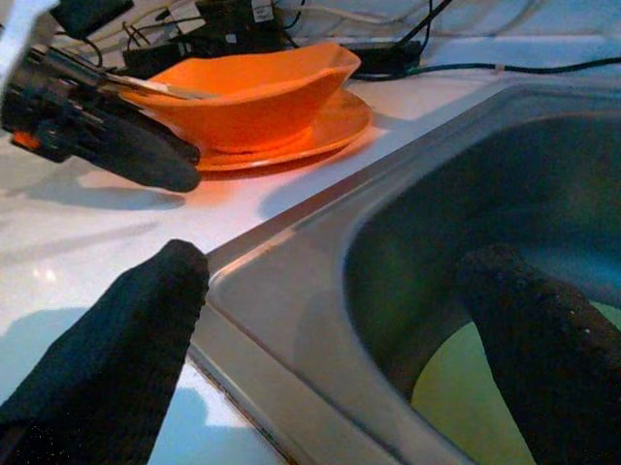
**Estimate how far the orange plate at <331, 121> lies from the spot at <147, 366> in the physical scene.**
Approx. 11.9 in

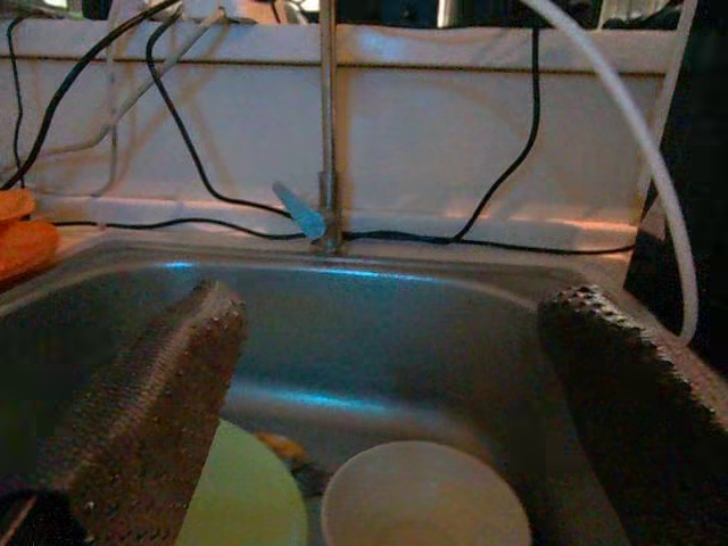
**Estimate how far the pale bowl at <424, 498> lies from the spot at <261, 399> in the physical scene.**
Approx. 8.3 in

